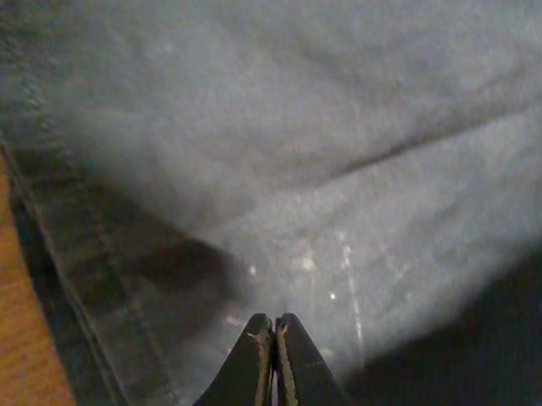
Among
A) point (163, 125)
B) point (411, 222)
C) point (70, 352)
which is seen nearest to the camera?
point (70, 352)

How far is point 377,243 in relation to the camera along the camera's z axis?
14.8 cm

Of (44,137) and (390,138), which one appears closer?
(44,137)

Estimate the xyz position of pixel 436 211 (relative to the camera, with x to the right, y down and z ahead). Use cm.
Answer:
(7.3, 0.4, 16.0)

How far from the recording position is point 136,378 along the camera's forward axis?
0.354 feet

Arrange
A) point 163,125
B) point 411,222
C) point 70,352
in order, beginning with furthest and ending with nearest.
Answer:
1. point 411,222
2. point 163,125
3. point 70,352

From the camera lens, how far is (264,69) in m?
0.142

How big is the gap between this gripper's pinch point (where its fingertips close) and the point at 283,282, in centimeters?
3.7

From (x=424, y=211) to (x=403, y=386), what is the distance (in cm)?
7.1

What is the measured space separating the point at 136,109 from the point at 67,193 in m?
0.034

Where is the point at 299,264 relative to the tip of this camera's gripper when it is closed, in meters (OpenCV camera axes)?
(0.010, -0.011, 0.040)

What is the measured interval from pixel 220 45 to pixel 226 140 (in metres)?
0.036

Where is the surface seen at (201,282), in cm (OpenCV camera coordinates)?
(-2.3, 2.6, 12.1)

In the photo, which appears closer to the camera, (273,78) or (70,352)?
(70,352)

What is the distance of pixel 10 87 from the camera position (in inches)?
4.30

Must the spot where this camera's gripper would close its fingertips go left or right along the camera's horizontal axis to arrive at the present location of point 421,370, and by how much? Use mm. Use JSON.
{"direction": "right", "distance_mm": 58}

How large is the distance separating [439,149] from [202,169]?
11.0cm

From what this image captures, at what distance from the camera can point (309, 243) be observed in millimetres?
138

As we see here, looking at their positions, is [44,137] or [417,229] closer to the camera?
[44,137]

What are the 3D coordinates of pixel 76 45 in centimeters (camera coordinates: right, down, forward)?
(-6.1, -5.0, 11.5)

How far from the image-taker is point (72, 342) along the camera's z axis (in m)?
0.104

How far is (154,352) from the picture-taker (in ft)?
0.366

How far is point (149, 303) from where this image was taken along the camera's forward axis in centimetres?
11.3

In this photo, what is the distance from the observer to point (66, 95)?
114 mm

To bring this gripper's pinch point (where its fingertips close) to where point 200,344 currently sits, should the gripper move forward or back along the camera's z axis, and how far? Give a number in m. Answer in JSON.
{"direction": "forward", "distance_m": 0.023}

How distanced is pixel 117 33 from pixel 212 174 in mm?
55
